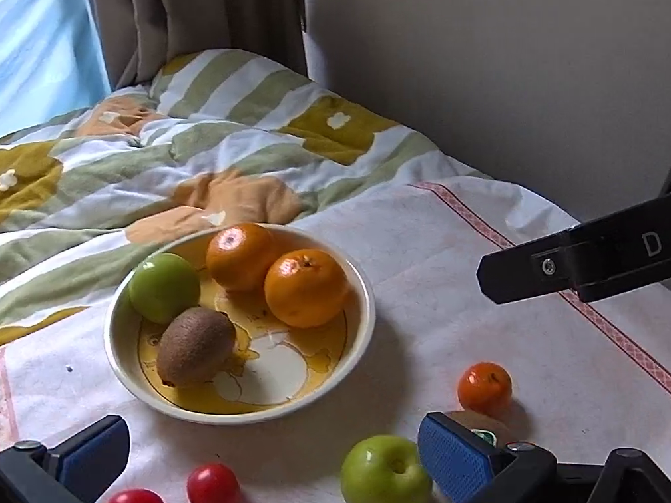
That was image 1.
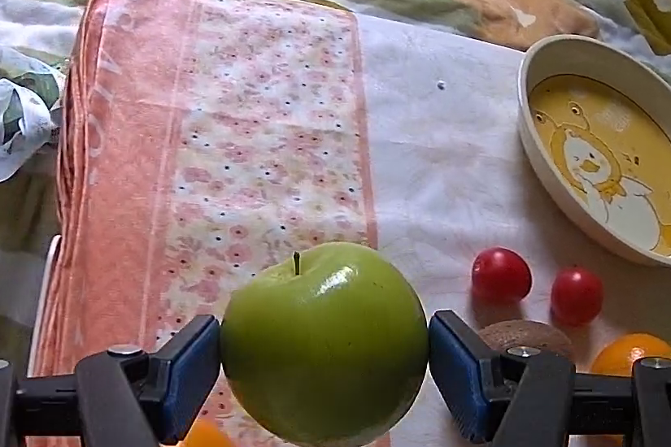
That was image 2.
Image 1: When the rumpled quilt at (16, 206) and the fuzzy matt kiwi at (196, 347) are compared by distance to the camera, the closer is the fuzzy matt kiwi.
